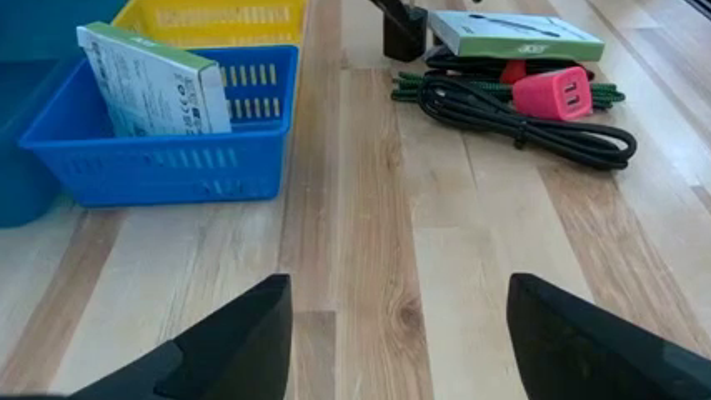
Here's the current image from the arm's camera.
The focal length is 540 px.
The axial distance from the jaws to the yellow basket located at (210, 19) is 41 cm.
The straight-line distance between the gripper tips and the small blue basket located at (162, 169) is 24 cm.
To reach the yellow basket located at (210, 19), the hand has to go left.
Pointing the TCP at the yellow basket located at (210, 19) means moving it in the image up.
